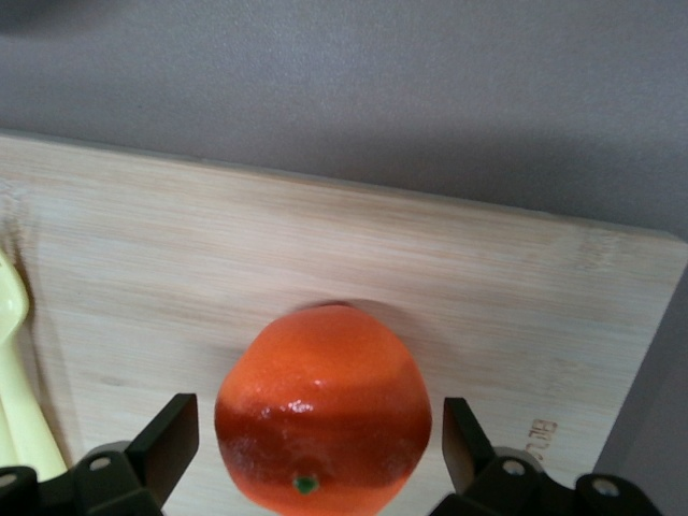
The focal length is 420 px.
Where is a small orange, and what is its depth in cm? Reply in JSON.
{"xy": [324, 409], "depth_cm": 12.3}
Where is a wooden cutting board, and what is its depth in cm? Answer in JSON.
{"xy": [215, 246], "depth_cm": 16.7}
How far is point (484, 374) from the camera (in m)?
0.172
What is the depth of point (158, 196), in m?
0.162
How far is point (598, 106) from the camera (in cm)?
14.6
